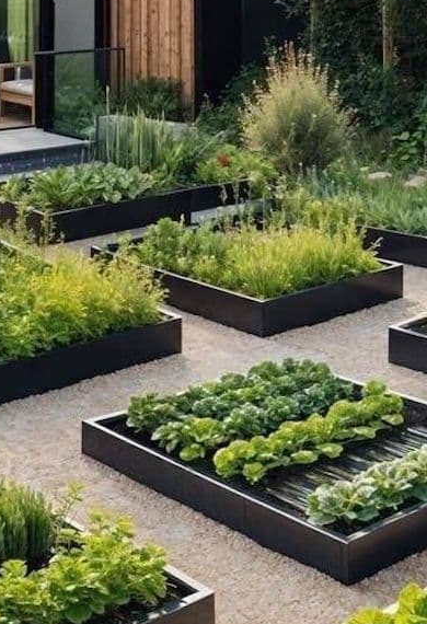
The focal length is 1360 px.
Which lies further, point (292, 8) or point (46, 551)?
point (292, 8)

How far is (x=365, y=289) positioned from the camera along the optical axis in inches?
363

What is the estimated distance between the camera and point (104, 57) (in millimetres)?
14841

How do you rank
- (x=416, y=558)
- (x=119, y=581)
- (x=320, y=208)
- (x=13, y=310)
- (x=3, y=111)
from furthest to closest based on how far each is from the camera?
(x=3, y=111) → (x=320, y=208) → (x=13, y=310) → (x=416, y=558) → (x=119, y=581)

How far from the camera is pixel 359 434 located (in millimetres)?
6298

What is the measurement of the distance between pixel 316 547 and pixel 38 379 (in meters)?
2.58

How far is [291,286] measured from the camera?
8.90m

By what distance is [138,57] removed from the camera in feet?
50.5

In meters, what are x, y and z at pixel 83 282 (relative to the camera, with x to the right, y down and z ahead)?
(-0.76, -0.17, 7.92)

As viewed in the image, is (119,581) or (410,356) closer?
(119,581)

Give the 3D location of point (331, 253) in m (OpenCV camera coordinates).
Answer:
(0.78, -0.39, 9.13)

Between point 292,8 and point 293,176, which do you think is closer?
point 293,176

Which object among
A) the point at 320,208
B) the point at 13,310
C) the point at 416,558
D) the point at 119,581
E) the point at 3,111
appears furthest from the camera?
the point at 3,111

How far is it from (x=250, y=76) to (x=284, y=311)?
670 cm

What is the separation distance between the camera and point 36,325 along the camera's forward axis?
7.66 metres

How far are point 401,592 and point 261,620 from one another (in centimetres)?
59

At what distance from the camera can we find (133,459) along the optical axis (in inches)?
250

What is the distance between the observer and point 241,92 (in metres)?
14.8

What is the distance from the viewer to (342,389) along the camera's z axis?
6882 mm

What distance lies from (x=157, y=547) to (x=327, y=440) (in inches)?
62.3

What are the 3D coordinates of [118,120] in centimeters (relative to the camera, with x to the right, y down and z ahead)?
(-87, -175, 1249)

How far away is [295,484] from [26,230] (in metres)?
4.65

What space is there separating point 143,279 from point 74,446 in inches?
69.3
